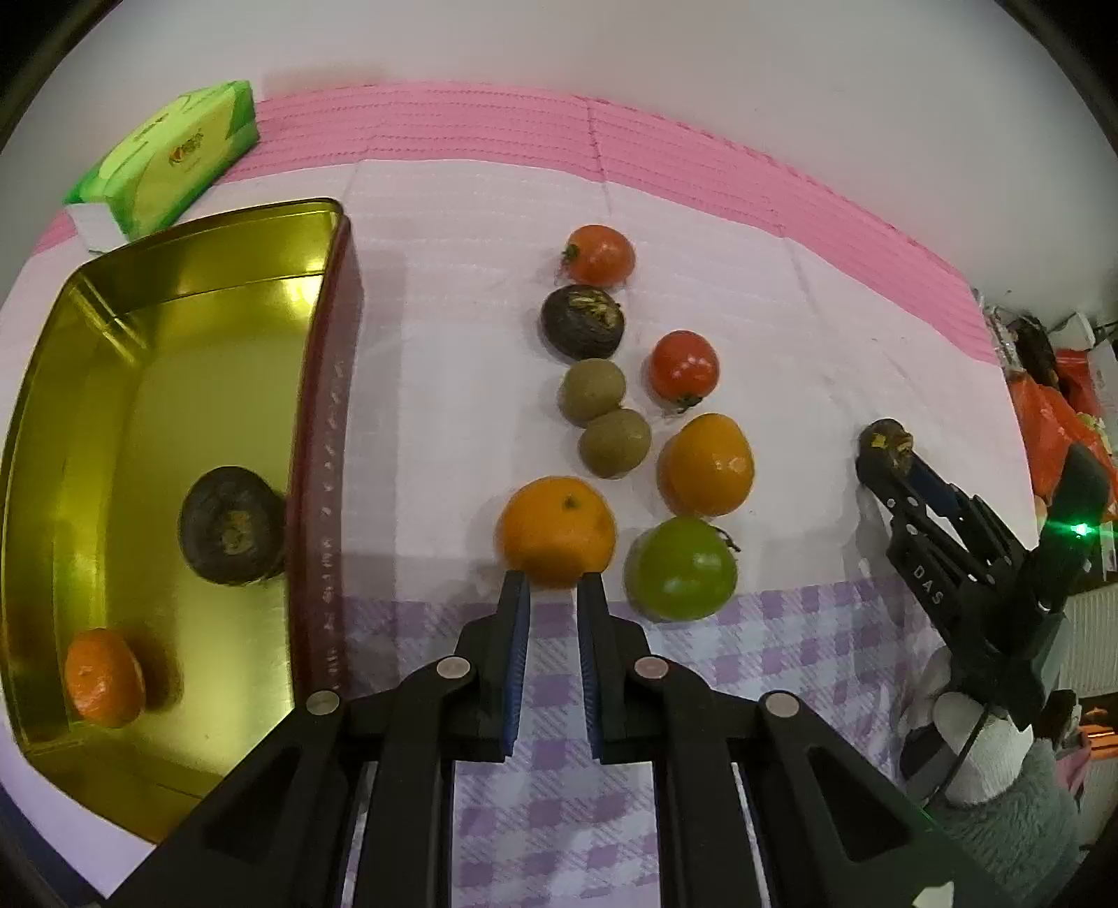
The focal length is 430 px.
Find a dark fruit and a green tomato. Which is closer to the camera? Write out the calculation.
Dark fruit: at (584, 323), depth ≈ 16.6 cm
Green tomato: at (681, 572), depth ≈ 13.4 cm
Comparison: 13.4 < 16.6
Answer: green tomato
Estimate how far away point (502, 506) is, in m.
0.157
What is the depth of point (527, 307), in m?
0.186
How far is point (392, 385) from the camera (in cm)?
16.1
